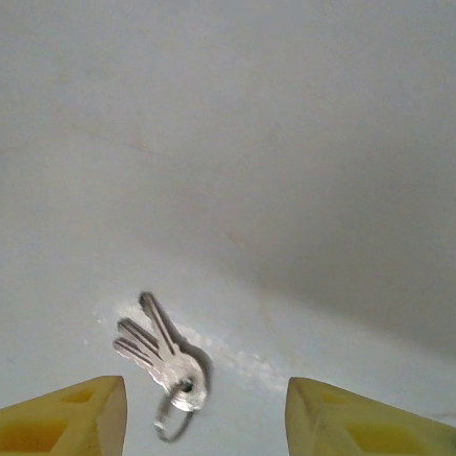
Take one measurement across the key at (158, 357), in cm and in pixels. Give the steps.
Actual size ≈ 3.9 cm
Edge pixels: (133, 320), (195, 411)
Size in pixels = √((195 - 133)² + (411 - 320)²) = 110 px
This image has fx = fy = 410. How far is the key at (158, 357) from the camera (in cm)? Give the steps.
Distance from the camera = focal length · actual size / size in pixels = 410 · 3.9 / 110 = 14.5 cm
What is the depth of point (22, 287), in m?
0.17
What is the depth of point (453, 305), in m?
0.11
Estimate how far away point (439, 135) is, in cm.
10.5
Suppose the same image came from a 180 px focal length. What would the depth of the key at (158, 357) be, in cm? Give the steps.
Distance from the camera = focal length · actual size / size in pixels = 180 · 3.9 / 110 = 6.4 cm
